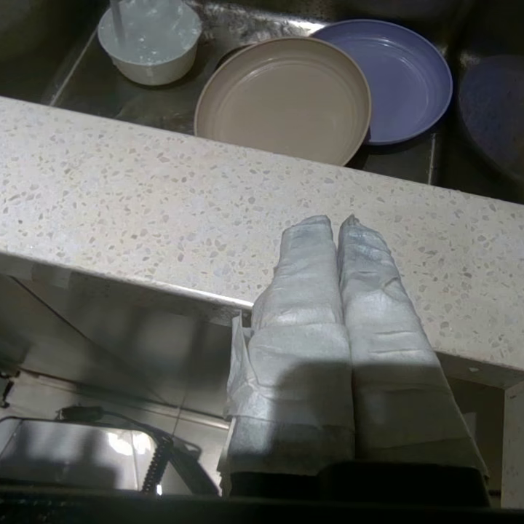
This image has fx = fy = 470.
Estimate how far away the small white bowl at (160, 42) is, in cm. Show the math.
Real size ~ 11.1 cm
Opposite edges: (100, 42), (197, 42)
Apparent size = 197 - 100 = 97 px
Depth = focal length * real size / apparent size = 470 * 11.1 / 97 = 53.8 cm
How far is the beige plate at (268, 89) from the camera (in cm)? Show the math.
Real size ~ 18.4 cm
Opposite edges: (210, 78), (371, 111)
Apparent size = sqrt((371 - 210)**2 + (111 - 78)**2) = 164 px
Depth = focal length * real size / apparent size = 470 * 18.4 / 164 = 52.7 cm
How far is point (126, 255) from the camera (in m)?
0.242
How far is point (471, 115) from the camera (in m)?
0.441
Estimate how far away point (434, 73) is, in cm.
54.1
